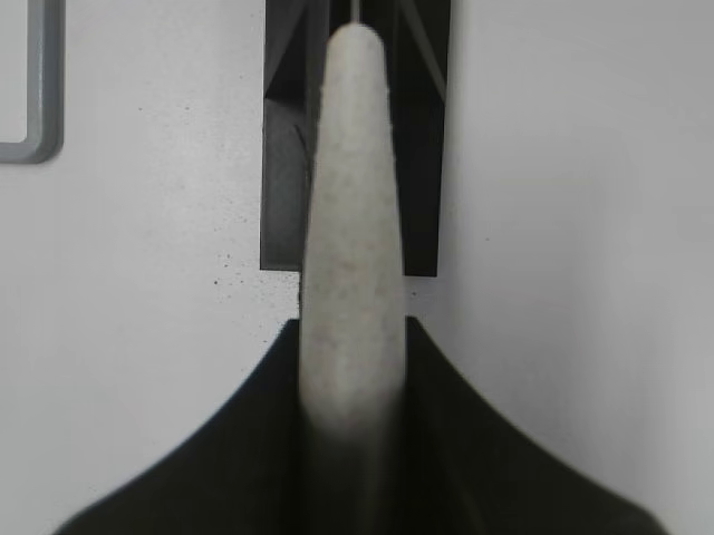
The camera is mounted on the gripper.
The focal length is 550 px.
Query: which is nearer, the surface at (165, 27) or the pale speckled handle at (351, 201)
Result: the pale speckled handle at (351, 201)
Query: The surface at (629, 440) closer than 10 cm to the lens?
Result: no
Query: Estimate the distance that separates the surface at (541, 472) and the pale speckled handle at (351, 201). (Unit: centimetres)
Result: 4.7 cm
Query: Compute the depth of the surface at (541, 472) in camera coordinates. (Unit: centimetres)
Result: 6.6 cm
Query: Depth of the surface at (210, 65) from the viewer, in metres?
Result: 0.236 m
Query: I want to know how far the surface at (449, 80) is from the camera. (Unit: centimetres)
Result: 23.7 cm
